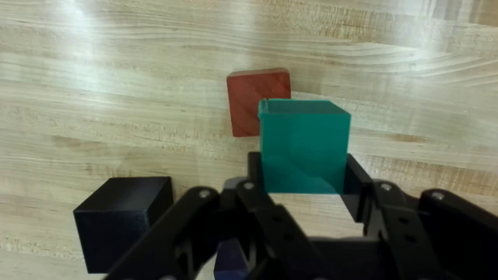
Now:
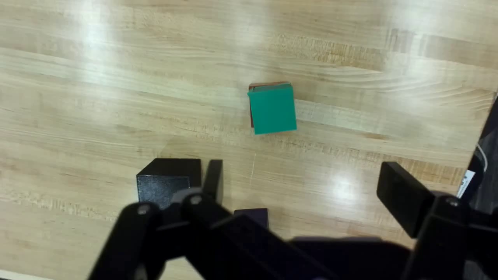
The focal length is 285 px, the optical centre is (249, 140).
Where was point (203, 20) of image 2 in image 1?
out of view
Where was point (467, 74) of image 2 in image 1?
out of view
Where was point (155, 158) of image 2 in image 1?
[110, 177]
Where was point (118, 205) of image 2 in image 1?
[68, 238]
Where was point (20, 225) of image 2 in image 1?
out of view
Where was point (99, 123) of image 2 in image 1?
[30, 134]
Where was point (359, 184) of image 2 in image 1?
hidden
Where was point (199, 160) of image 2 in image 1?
[168, 178]
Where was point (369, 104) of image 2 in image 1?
[398, 95]
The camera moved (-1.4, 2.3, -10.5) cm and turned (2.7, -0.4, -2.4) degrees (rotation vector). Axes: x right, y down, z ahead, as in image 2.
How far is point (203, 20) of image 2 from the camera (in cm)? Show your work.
In image 1: out of view, so can't triangulate
Depth by eye: about 36.0 cm
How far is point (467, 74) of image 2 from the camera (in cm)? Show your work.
In image 1: out of view, so can't triangulate
Depth by eye: about 35.6 cm
